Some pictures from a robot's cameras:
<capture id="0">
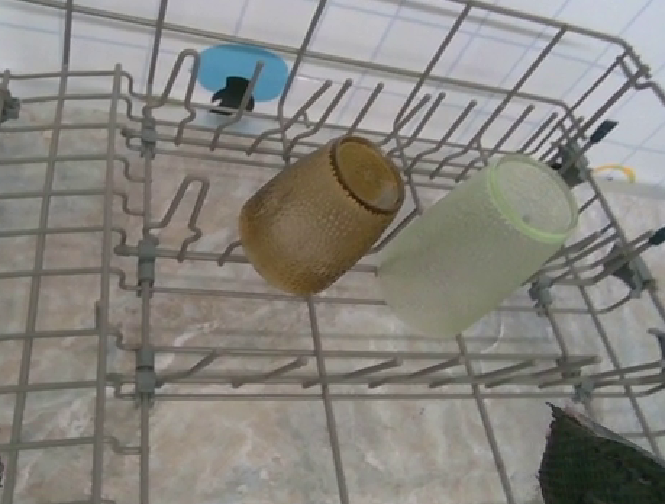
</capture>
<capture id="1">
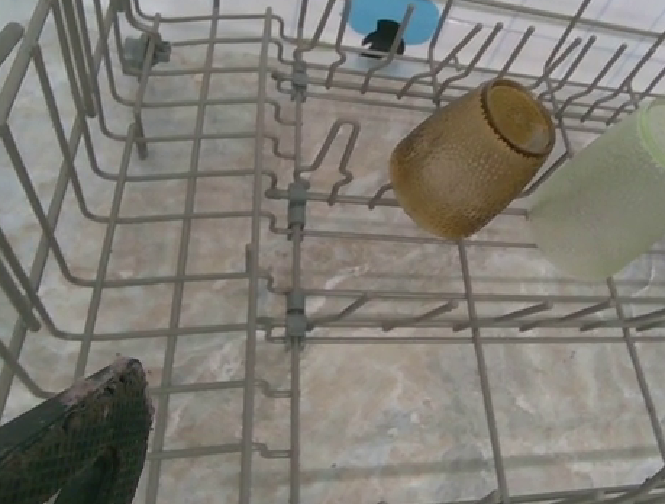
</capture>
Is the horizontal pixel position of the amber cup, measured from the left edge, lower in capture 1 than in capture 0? no
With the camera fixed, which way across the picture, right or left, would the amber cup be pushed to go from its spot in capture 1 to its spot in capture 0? left
